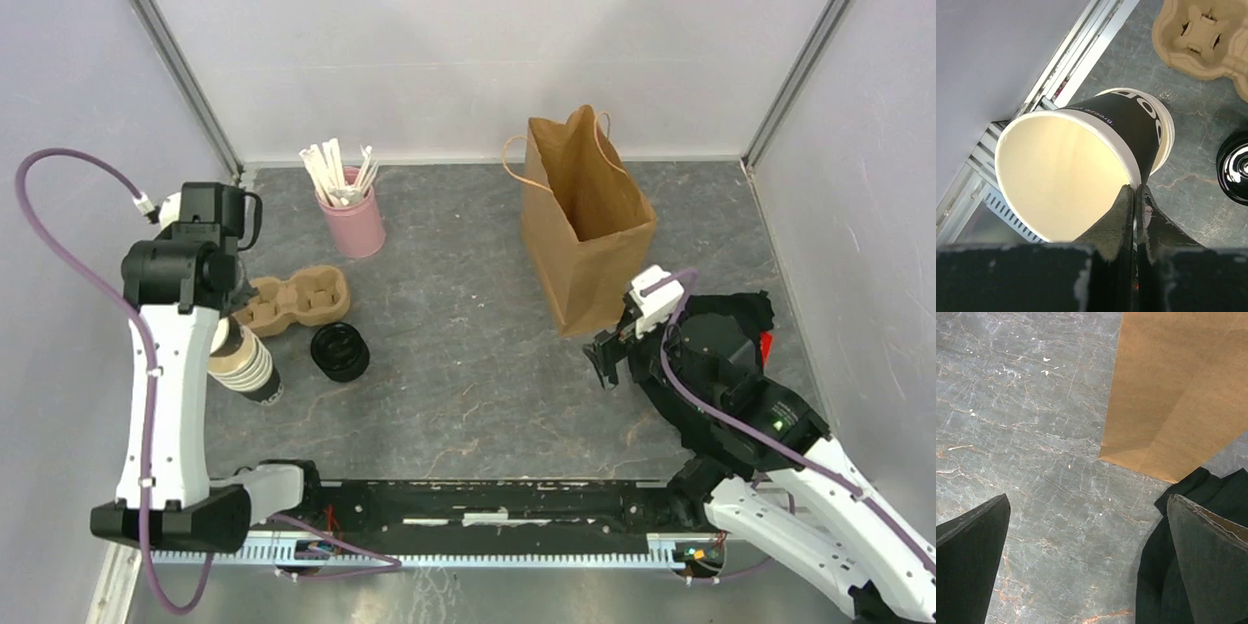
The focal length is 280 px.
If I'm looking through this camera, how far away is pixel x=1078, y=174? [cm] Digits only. 20.0
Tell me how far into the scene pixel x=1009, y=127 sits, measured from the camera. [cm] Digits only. 15.2
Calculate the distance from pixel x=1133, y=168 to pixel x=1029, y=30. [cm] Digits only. 33.7
